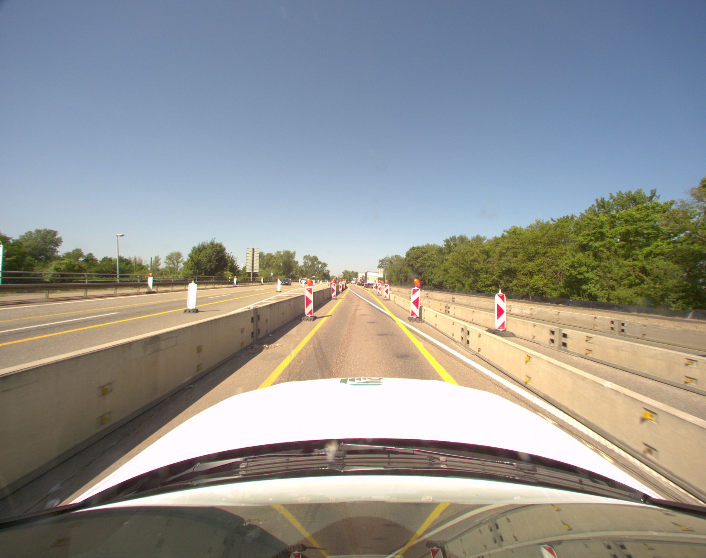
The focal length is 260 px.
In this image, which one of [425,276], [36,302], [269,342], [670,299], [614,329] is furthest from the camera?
[425,276]

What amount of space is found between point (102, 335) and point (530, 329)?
11.0 m

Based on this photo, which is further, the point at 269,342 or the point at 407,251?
the point at 407,251

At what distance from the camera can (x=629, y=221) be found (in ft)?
64.9

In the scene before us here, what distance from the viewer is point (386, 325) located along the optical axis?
8510 mm

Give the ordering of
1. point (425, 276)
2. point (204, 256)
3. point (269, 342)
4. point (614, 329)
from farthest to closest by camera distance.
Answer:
point (425, 276) → point (204, 256) → point (614, 329) → point (269, 342)

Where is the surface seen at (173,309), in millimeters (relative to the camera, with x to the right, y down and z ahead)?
(-8445, 1431, 12113)

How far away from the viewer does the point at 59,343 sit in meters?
5.75

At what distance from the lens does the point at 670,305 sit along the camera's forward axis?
1542 cm

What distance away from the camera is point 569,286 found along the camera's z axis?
22.5 metres

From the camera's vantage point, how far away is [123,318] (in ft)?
30.0

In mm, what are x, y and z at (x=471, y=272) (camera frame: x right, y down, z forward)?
(16400, -657, 38127)

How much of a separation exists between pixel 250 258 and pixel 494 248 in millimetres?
47109

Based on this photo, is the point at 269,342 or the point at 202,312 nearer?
the point at 269,342

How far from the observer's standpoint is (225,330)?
192 inches

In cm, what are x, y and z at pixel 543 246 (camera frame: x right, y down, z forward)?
(1865, -307, 2660)

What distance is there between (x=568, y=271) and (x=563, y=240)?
754 centimetres

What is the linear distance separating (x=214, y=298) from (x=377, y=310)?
12371mm

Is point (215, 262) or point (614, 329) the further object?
point (215, 262)

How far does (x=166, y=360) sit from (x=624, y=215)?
29.7 metres

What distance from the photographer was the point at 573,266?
68.4 ft

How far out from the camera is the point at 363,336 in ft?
22.6

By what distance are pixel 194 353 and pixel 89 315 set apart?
926 cm
